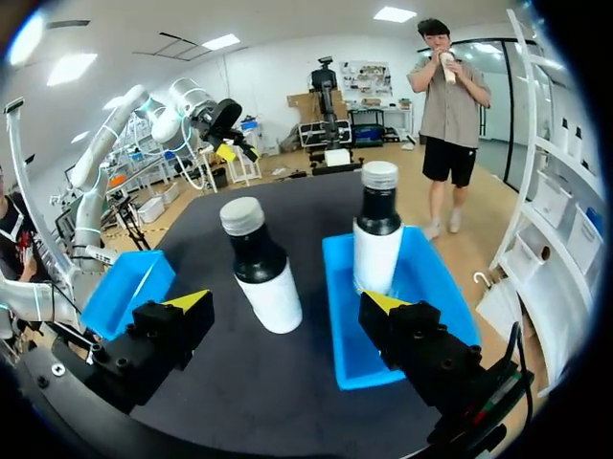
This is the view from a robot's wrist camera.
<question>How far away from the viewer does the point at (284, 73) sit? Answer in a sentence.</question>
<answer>The camera sees the point at (284, 73) at a depth of 10.8 feet.</answer>
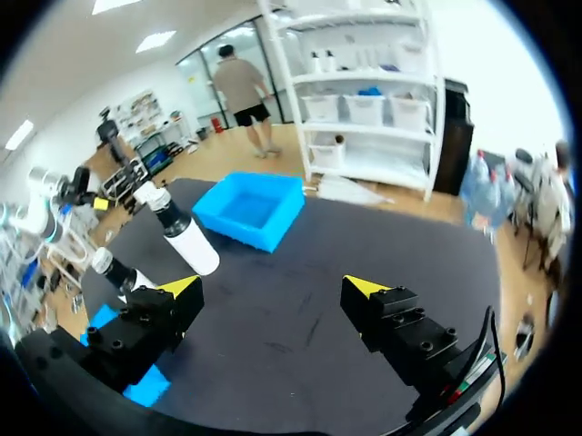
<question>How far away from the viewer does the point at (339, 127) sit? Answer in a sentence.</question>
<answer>The camera sees the point at (339, 127) at a depth of 4.2 feet.</answer>
